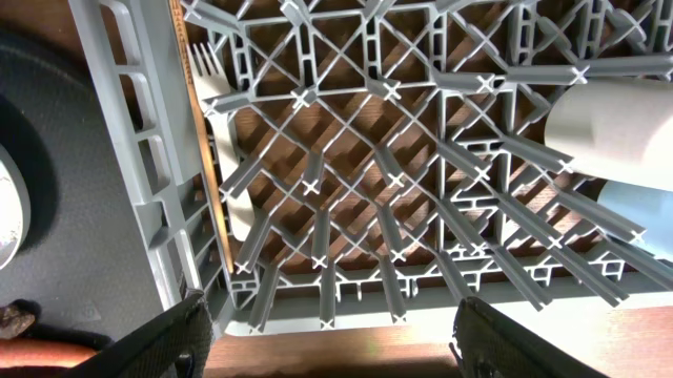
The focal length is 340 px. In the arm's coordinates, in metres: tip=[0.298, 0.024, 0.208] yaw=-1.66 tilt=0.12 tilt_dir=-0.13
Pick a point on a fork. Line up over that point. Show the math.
Fork: pixel (211, 84)
Going straight down, the gripper lands at: (333, 152)
Offset right in the image ≈ -0.091 m
Offset up in the image ≈ 0.058 m
Image right, in the arm's axes = (cos(yaw), sin(yaw)) = (cos(-1.66), sin(-1.66)) = (-0.089, -0.996)
Image up, in the arm's axes = (-sin(yaw), cos(yaw)) = (0.996, -0.089)
Move = offset right * image right + offset up * image up = -0.091 * (-0.089, -0.996) + 0.058 * (0.996, -0.089) = (0.066, 0.085) m
Target = tip + move = (0.298, 0.024) + (0.066, 0.085) = (0.364, 0.109) m
Distance to move = sqrt(0.066^2 + 0.085^2) = 0.108 m
Lined up to begin with (within 0.02 m)? 0.108 >= 0.02, so no
